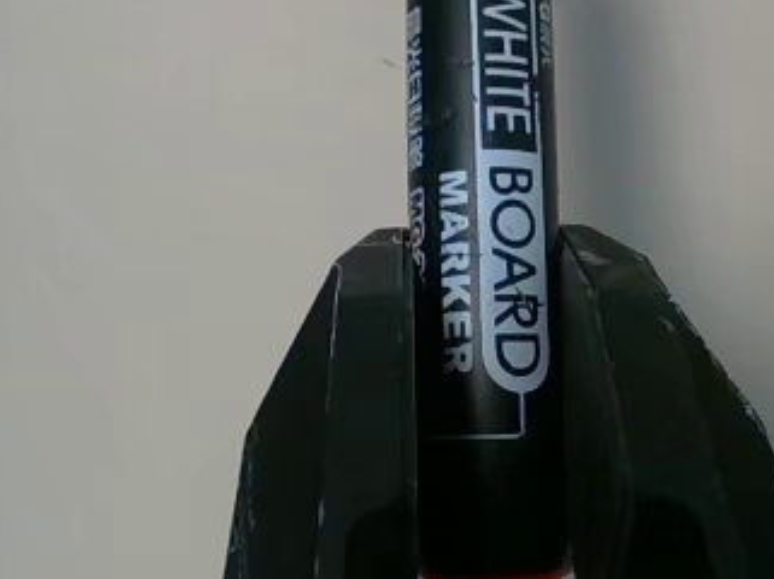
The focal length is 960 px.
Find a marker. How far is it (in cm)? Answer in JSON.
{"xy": [478, 15], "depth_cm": 11.1}
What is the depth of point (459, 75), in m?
0.110
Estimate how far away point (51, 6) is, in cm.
20.5
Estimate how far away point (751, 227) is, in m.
0.190
